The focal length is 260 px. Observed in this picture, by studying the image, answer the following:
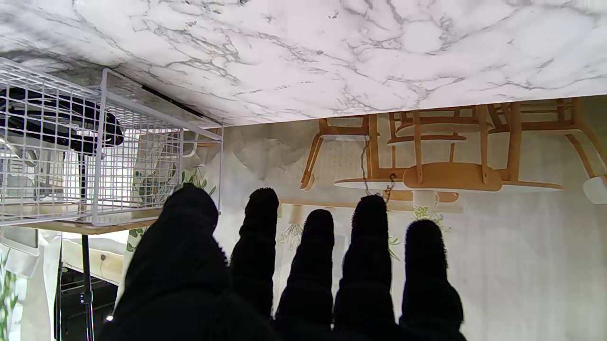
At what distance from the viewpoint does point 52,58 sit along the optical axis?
267 millimetres

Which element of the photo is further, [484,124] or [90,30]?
[484,124]

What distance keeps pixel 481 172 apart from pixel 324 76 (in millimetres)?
421

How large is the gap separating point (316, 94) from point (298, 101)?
0.128ft

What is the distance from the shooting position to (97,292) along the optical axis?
113.13 inches

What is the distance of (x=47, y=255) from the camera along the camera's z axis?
1327 millimetres

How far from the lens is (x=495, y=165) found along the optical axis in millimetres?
512

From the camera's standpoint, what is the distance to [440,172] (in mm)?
545

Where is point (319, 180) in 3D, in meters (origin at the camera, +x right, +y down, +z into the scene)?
(0.055, -0.002, 0.655)

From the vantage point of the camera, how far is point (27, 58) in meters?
0.269

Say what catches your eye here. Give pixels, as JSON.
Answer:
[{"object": "drawer", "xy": [105, 142]}]

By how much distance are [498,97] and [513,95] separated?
15 mm

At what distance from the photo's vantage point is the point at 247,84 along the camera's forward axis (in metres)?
0.319

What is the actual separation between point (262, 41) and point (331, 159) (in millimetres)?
448

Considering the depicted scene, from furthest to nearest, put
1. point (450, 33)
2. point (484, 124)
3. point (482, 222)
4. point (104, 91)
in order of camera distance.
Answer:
point (484, 124), point (482, 222), point (104, 91), point (450, 33)

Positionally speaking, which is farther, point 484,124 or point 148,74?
point 484,124

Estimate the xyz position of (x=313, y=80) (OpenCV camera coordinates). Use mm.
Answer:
(18, -116, 298)

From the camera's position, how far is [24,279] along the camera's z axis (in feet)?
4.612
